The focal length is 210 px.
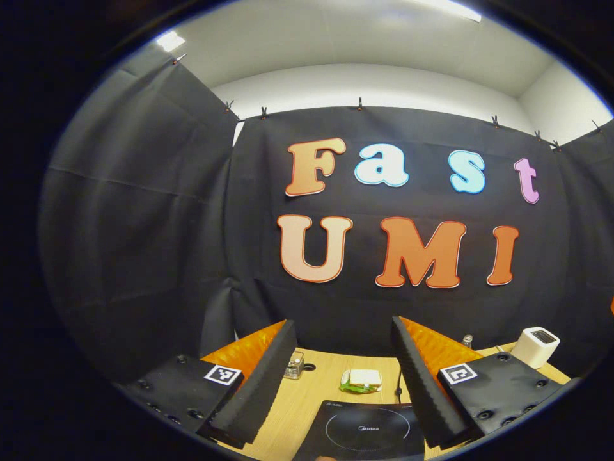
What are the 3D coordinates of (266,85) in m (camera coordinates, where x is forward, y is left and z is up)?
(0.925, 0.295, 0.977)

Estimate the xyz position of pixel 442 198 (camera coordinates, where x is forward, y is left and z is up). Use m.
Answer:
(0.683, -0.536, 0.153)

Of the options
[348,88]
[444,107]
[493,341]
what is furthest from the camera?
[348,88]

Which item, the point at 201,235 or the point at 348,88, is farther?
the point at 348,88

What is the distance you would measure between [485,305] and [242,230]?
3.857 ft

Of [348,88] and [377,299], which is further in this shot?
[348,88]

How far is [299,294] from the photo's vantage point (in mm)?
878

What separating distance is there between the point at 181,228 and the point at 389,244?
2.611 ft

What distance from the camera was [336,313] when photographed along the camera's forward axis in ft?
2.66

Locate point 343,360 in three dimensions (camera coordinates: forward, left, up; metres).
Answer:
(0.658, -0.119, -0.587)

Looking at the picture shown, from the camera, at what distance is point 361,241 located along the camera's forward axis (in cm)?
78.9

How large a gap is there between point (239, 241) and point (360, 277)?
0.57 m

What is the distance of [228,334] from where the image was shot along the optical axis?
78.1 centimetres

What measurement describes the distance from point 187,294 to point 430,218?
1.00m

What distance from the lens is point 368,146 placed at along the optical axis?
811 mm

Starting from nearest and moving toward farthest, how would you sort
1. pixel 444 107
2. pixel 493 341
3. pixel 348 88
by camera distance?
pixel 493 341 → pixel 444 107 → pixel 348 88

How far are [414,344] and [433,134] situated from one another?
3.199 feet

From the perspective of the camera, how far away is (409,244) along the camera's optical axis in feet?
2.36

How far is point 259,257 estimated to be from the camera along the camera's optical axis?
94.5 cm

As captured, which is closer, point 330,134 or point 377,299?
point 377,299

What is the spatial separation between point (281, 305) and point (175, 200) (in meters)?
0.69

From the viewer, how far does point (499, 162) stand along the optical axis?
1.894 feet

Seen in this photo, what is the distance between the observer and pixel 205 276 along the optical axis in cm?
76.2
